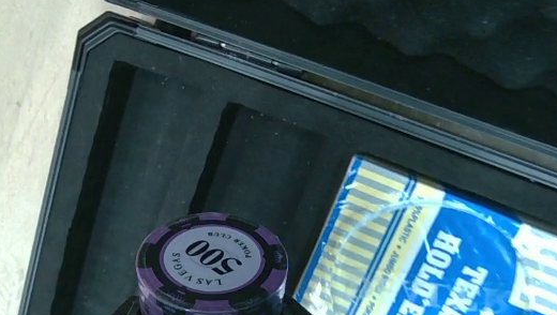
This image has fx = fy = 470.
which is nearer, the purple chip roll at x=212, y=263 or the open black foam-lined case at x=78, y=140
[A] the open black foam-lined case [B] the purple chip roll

B

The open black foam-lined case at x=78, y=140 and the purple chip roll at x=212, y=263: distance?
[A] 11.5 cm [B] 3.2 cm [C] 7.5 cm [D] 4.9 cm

A

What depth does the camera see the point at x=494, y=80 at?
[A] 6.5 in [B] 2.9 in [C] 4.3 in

A

